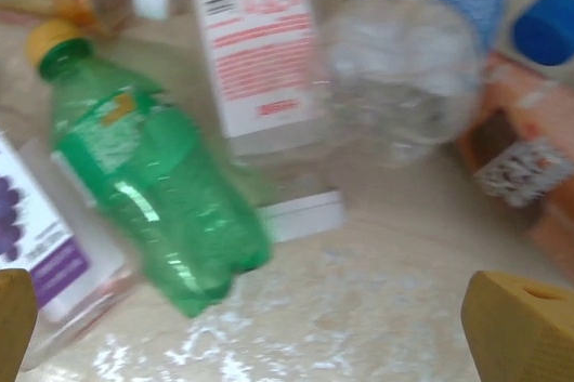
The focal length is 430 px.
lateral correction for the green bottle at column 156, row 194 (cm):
3.9 to the left
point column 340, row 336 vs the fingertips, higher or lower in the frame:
lower
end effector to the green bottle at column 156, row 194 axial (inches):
3.2
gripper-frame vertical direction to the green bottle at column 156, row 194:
down
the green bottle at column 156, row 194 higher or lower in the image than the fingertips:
higher
